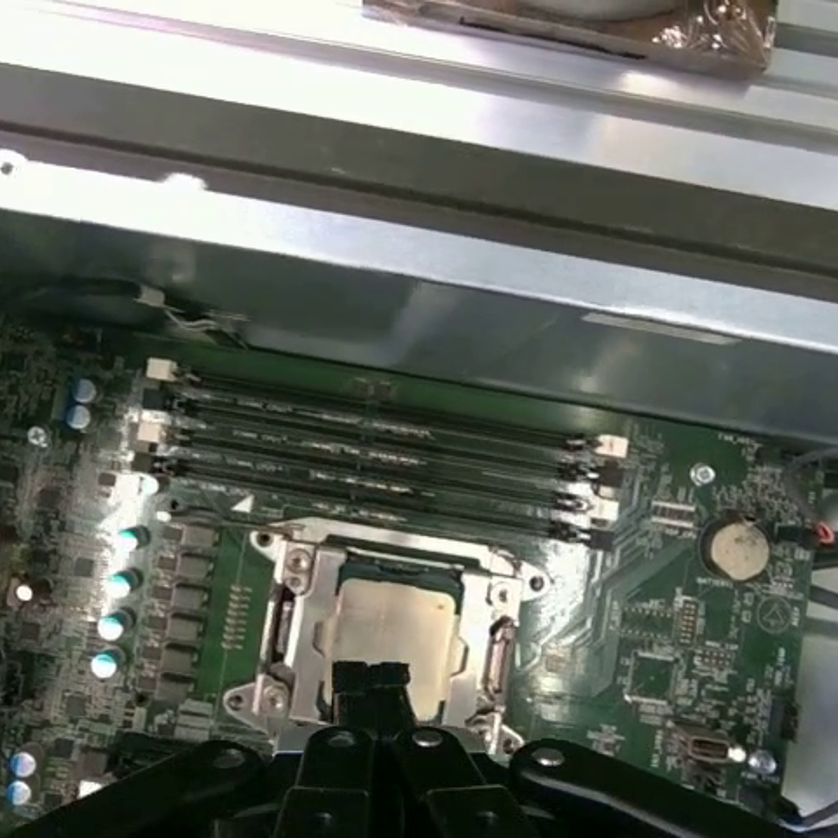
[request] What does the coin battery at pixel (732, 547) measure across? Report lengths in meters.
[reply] 0.023 meters
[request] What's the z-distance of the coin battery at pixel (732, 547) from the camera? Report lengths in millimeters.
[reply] 233 millimeters
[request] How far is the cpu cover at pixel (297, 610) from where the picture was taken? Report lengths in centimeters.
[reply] 22.8 centimeters
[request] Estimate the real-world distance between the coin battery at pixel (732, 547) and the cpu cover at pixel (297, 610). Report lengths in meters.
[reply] 0.148 meters
